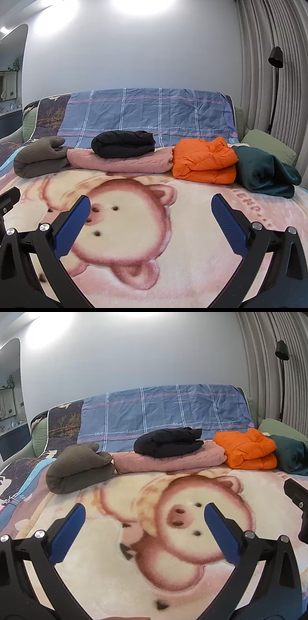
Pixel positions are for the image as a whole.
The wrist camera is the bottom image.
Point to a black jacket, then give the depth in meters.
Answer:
(168, 442), 0.511 meters

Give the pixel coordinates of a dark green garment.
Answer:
[295, 456]

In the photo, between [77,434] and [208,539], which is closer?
[208,539]

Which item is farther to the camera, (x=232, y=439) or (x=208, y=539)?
(x=232, y=439)

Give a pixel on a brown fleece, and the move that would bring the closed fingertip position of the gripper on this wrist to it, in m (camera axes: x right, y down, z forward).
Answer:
[80,468], offset (-0.236, -0.025, 0.316)

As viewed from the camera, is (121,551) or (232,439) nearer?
(121,551)

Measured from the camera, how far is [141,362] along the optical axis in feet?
3.581

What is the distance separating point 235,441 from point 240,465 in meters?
0.116

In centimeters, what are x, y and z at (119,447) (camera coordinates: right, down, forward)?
(-24.9, -13.2, 101.9)

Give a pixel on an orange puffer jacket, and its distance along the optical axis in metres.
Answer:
[248,449], 0.443 metres

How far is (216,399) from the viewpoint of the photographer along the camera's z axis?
1090 mm

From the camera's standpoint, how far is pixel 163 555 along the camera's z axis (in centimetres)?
24.8

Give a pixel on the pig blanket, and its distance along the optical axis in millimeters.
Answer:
(120,561), 238 millimeters

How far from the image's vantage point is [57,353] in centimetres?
93.0

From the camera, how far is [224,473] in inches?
18.47

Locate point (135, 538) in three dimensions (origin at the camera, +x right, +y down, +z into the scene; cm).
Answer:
(-4.0, 15.8, 29.1)

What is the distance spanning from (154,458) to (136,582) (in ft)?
1.326

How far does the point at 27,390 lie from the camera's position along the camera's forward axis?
3.459ft

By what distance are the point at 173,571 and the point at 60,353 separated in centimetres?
183.1

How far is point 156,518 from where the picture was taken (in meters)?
0.341

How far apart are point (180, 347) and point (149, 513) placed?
1450mm

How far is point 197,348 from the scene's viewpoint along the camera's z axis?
1047mm
